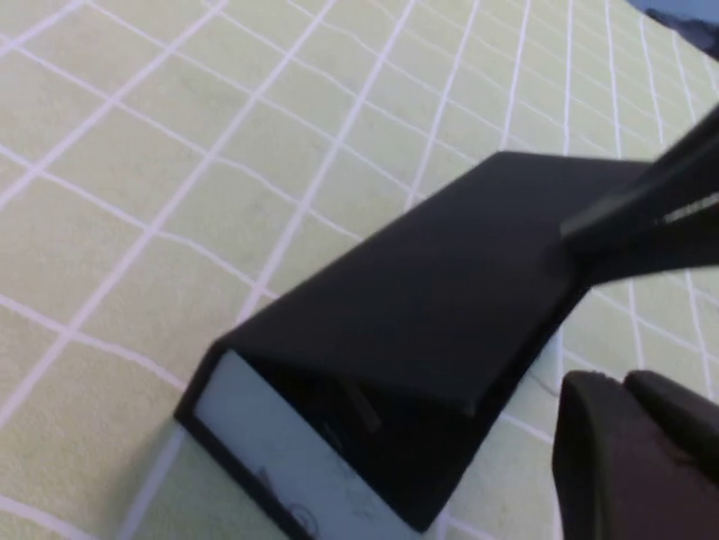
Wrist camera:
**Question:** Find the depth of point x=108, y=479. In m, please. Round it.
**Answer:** about 0.17 meters

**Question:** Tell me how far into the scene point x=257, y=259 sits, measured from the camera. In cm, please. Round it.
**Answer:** about 23 centimeters

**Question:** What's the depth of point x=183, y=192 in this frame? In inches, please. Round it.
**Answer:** about 9 inches

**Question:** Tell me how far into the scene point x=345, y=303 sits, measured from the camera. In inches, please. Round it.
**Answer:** about 7 inches

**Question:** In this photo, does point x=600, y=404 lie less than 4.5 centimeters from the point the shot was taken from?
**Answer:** no

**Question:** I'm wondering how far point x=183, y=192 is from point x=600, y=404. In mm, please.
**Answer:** about 175 millimeters

